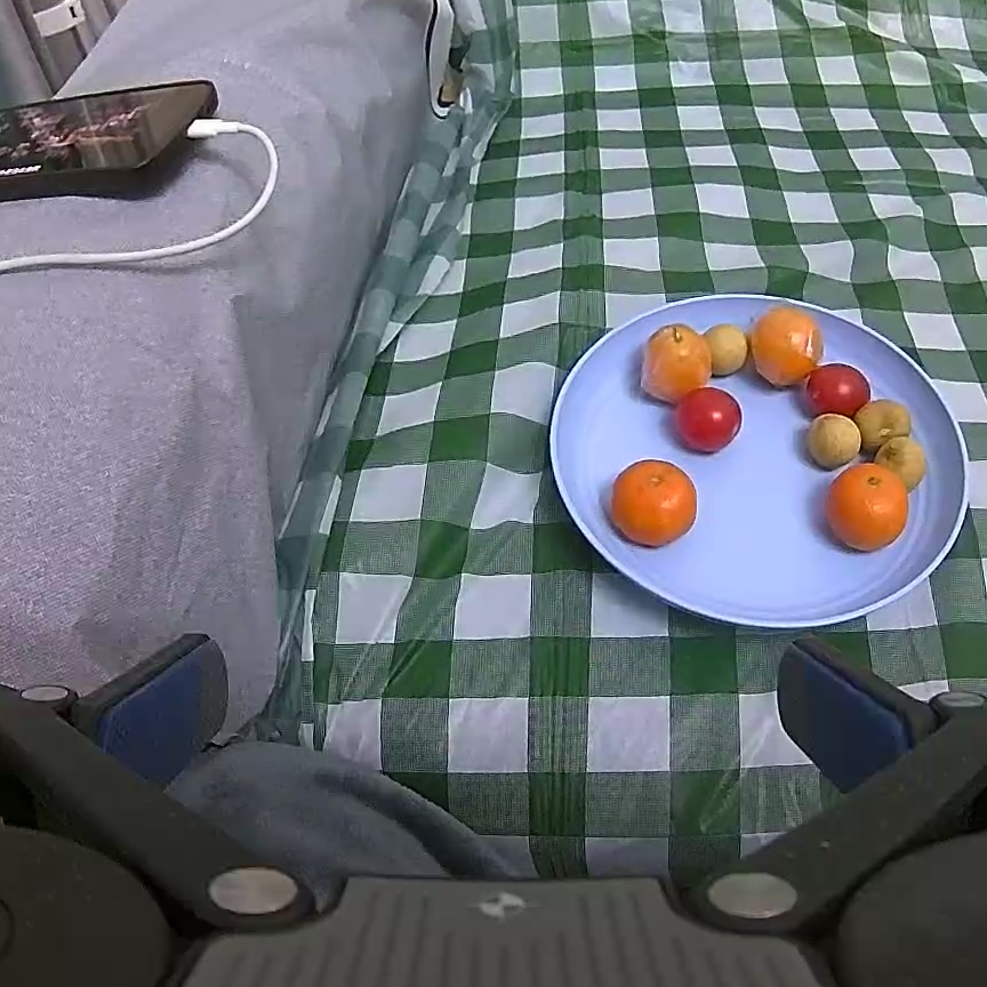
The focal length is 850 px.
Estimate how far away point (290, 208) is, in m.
0.375
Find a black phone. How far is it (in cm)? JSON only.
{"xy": [96, 142], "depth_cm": 32.7}
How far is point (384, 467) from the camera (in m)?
0.395
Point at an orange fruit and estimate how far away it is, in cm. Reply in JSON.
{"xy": [655, 497], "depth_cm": 35.2}
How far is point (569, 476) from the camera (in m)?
0.376
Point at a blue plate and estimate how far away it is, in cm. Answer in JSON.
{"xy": [762, 560], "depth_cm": 35.5}
